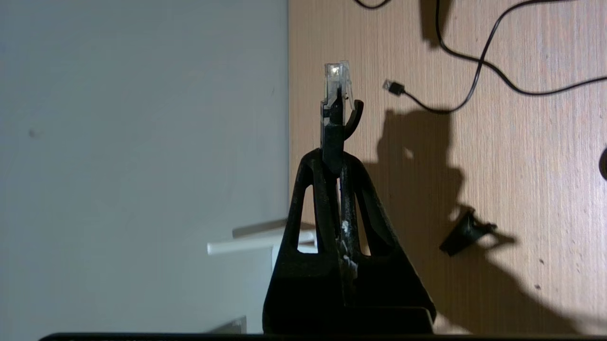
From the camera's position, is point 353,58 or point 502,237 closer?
point 502,237

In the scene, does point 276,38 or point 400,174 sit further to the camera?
point 276,38

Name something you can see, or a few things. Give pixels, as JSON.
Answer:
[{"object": "router", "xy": [256, 246]}]

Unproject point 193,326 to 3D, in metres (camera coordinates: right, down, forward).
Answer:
(-0.157, 0.216, 0.436)

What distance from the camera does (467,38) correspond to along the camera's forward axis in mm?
364

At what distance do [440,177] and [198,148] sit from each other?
34.1 cm

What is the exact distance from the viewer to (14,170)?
0.315 metres

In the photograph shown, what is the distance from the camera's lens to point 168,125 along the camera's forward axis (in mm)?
433

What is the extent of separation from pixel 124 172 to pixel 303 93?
316mm

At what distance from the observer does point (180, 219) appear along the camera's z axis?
17.14 inches

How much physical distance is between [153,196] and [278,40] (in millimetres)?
377

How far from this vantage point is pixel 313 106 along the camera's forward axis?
0.536 metres

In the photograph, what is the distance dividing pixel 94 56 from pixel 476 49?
0.460m

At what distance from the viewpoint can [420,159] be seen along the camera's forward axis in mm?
402

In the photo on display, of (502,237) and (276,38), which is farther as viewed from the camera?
(276,38)

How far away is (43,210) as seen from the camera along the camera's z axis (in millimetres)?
329

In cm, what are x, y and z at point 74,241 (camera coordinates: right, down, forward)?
(-26.1, 7.5, 34.7)

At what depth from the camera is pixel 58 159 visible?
34.1 cm
